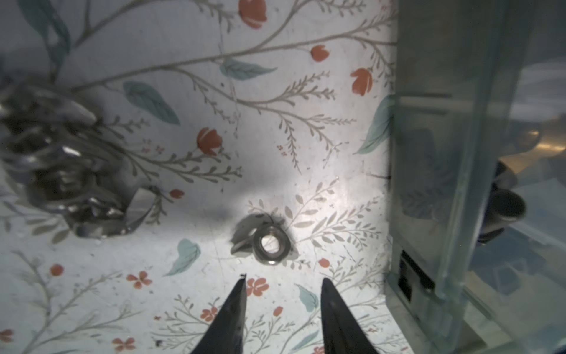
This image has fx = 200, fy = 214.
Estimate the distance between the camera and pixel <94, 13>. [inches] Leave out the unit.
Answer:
2.8
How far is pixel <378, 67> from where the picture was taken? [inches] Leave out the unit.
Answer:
3.7
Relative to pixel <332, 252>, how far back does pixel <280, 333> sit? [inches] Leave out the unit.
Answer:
0.8
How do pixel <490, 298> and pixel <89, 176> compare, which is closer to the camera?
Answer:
pixel <89, 176>
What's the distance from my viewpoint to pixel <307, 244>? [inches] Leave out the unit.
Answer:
5.0
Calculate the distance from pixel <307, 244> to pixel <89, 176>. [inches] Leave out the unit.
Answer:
4.5
